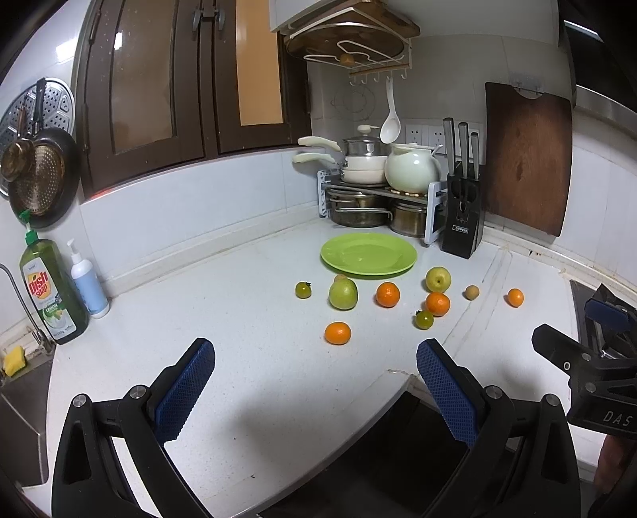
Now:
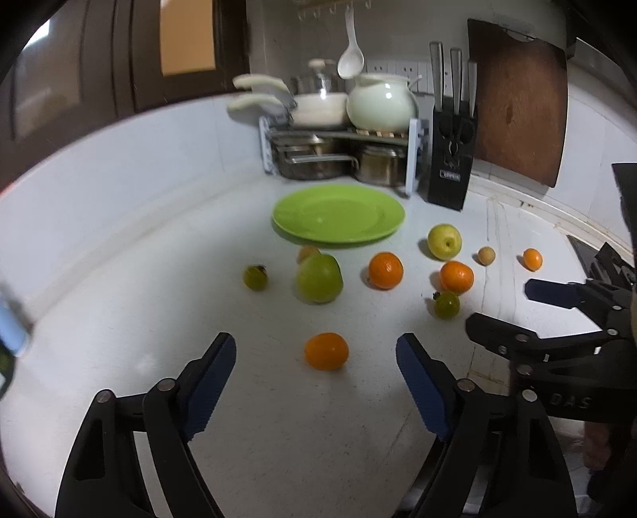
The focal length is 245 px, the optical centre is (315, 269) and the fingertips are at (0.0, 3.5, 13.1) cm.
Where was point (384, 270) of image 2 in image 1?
[385, 293]
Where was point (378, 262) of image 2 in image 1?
[382, 288]
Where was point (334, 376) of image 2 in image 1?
[339, 349]
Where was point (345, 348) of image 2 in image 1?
[349, 332]
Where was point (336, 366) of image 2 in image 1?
[341, 341]
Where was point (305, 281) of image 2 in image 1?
[333, 293]
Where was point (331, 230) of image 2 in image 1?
[362, 265]
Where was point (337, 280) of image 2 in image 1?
[353, 296]
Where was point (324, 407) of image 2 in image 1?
[330, 363]
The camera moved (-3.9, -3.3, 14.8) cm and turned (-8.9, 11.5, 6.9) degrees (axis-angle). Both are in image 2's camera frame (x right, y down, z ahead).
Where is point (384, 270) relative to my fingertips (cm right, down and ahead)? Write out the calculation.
Match in image 1: (385, 293)
Lens distortion: small
Corrected for the turn = (385, 293) rotated by (8.9, -11.5, -6.9) degrees = (334, 249)
Shift in x = 334 - 384 = -50 px
Pixels from centre = 334 - 315 = 19 px
Depth = (focal length * move right - pixels from centre * move ahead) / shift = (245 * (-3.9) - 19 * 14.8) / (-50) = (-955.5 - 281.2) / (-50) = -1236.7 / (-50) = 24.7 cm
Right of the camera ≈ 7.2 cm
Down from the camera ≈ 0.1 cm
Offset = (right, down, depth) - fingertips = (7.2, 0.1, 24.7) - (0.0, 3.5, 13.1) = (7.2, -3.4, 11.6) cm
Between the fingers? no
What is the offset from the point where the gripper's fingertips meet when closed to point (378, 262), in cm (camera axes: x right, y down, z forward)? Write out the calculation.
Match in image 1: (382, 288)
Lens distortion: small
Corrected for the turn = (382, 288) rotated by (8.9, -11.5, -6.9) degrees = (331, 245)
Shift in x = 331 - 378 = -47 px
Pixels from centre = 331 - 315 = 16 px
Depth = (focal length * move right - pixels from centre * move ahead) / shift = (245 * (-3.9) - 16 * 14.8) / (-47) = (-955.5 - 236.8) / (-47) = -1192.3 / (-47) = 25.4 cm
Right of the camera = (x - centre x) * depth / focal length = (378 - 315) * 25.4 / 245 = 6.5 cm
Down from the camera = (y - centre y) * depth / focal length = (262 - 269) * 25.4 / 245 = -0.7 cm
Offset = (right, down, depth) - fingertips = (6.5, -0.7, 25.4) - (0.0, 3.5, 13.1) = (6.5, -4.2, 12.3) cm
Between the fingers? no
